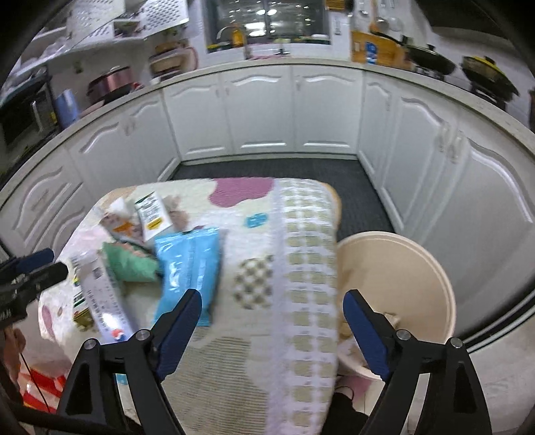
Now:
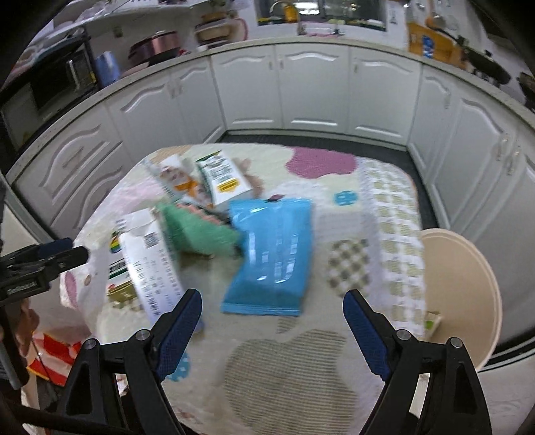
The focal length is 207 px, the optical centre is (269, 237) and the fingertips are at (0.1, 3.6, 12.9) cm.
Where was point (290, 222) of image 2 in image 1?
[200, 250]
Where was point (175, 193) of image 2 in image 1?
[115, 234]
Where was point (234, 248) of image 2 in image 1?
[156, 275]
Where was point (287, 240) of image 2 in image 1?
[196, 265]
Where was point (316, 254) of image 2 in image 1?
[225, 273]
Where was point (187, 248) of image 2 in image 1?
[124, 278]
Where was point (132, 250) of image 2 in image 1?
[85, 281]
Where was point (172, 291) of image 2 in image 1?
[115, 311]
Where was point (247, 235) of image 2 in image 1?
[166, 263]
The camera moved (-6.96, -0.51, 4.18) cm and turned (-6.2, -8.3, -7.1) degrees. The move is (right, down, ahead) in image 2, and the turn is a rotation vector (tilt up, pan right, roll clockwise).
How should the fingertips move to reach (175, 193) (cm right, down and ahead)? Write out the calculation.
Match in image 1: (115, 234)
Lens distortion: too large to triangulate
Estimated depth ≈ 21.4 cm
Right of the camera ≈ -10.6 cm
Down from the camera ≈ -5.0 cm
Offset = (right, down, depth) - fingertips = (-10.6, -5.0, 21.4) - (0.1, 3.6, 12.9) = (-10.7, -8.6, 8.5) cm
Between the fingers? no
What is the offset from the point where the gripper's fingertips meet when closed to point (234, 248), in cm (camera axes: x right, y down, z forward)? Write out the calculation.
Match in image 1: (156, 275)
Lens distortion: too large to triangulate
Estimated depth ≈ 18.7 cm
Right of the camera = (x - centre x) · depth / focal length = (234 - 269) · 18.7 / 207 = -3.2 cm
Down from the camera = (y - centre y) · depth / focal length = (248 - 237) · 18.7 / 207 = 1.0 cm
Offset = (right, down, depth) - fingertips = (-3.2, 1.0, 18.7) - (0.1, 3.6, 12.9) = (-3.3, -2.6, 5.8) cm
Between the fingers? no
